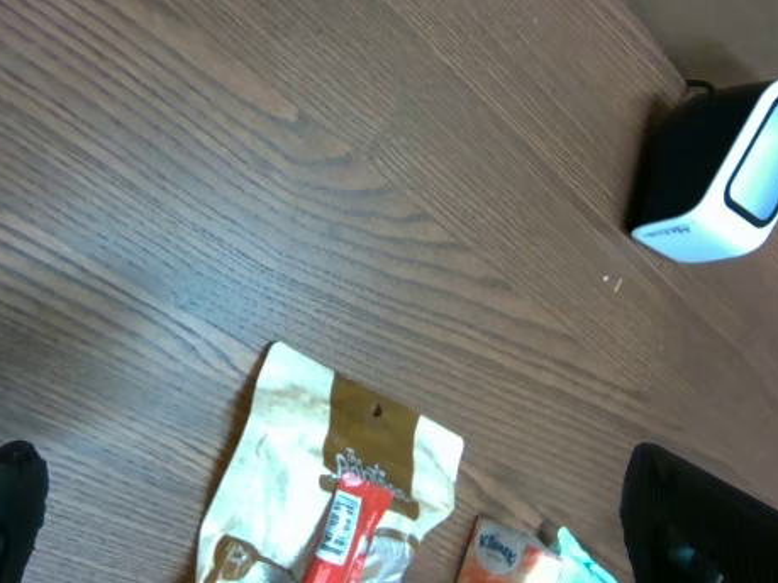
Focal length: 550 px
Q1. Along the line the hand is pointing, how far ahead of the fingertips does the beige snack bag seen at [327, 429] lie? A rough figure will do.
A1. about 15 centimeters

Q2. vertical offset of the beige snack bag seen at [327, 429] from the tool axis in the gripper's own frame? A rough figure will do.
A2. down 12 centimeters

